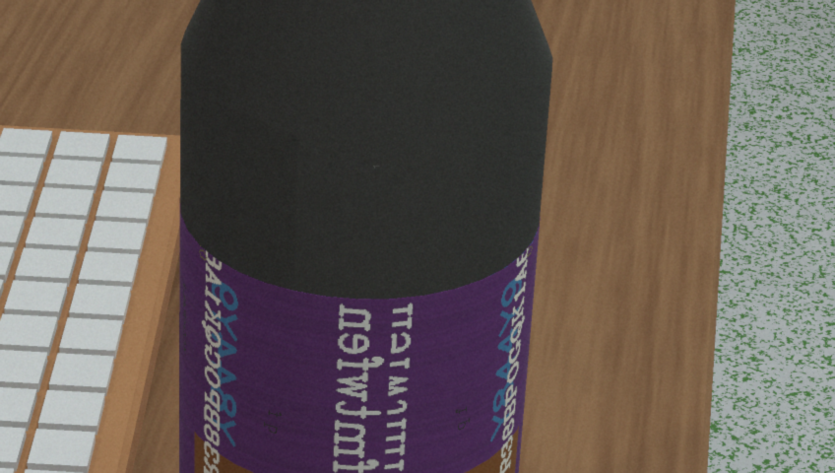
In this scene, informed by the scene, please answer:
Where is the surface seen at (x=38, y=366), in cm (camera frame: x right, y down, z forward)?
(-10.7, 3.7, 71.5)

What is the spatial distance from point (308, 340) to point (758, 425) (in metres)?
1.57

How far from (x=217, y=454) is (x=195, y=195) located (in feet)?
0.19

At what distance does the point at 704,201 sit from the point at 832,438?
47.94 inches

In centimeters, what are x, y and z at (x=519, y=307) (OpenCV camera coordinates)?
(2.1, 1.5, 52.7)

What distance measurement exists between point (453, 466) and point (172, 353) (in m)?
0.24

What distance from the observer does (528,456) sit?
71.8 centimetres

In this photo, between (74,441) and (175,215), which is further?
(175,215)

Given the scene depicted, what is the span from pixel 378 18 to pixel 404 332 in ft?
0.22

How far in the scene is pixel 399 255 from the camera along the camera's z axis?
498 mm

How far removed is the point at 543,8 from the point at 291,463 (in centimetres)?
48.0

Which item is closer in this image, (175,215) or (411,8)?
(411,8)

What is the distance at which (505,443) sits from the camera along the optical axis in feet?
1.78

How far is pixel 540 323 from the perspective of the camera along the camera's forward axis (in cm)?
78.0

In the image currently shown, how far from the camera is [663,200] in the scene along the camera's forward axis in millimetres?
851

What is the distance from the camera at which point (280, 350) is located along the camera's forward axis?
0.51 meters

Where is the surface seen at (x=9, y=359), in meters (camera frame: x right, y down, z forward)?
(-0.116, 0.035, 0.718)

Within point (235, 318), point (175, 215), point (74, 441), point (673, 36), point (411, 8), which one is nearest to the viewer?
point (411, 8)

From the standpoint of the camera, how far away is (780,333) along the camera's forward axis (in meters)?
2.17

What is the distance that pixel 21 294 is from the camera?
0.75 meters

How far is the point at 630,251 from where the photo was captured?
2.693ft

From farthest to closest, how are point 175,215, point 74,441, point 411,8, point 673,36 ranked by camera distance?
point 673,36, point 175,215, point 74,441, point 411,8

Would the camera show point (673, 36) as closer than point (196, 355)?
No
